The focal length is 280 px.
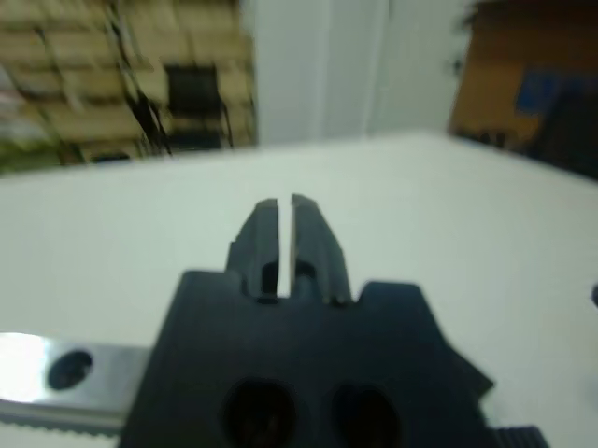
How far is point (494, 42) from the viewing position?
1487 mm

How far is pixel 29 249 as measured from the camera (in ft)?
0.829

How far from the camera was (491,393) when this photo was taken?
16.4 cm

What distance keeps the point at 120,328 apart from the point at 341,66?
278.6 cm

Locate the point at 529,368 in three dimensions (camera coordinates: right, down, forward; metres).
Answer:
(0.161, 0.094, 0.177)

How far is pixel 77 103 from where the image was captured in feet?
7.059

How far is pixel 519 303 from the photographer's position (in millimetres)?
221

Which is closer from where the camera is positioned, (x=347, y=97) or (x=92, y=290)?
(x=92, y=290)

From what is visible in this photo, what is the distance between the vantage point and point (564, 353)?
0.603ft

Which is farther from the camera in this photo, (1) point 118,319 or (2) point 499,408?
(1) point 118,319

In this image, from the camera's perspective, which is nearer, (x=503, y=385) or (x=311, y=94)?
(x=503, y=385)

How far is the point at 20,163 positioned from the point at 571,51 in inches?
137.56

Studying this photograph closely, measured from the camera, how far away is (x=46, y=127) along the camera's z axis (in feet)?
6.997

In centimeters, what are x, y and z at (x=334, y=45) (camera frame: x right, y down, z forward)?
(42.5, -154.8, 235.0)

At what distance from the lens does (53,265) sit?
239 mm

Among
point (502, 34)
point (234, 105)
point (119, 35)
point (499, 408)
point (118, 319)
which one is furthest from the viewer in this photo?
point (234, 105)

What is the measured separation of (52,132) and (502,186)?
288.1 centimetres

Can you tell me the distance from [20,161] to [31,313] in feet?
8.981

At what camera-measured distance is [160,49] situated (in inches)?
88.23

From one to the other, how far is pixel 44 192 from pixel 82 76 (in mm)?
2435

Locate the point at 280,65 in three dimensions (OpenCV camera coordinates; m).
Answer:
(-0.039, -1.373, 2.356)

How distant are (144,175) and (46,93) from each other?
2515 mm

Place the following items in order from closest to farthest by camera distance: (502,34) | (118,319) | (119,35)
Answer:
(118,319) < (502,34) < (119,35)
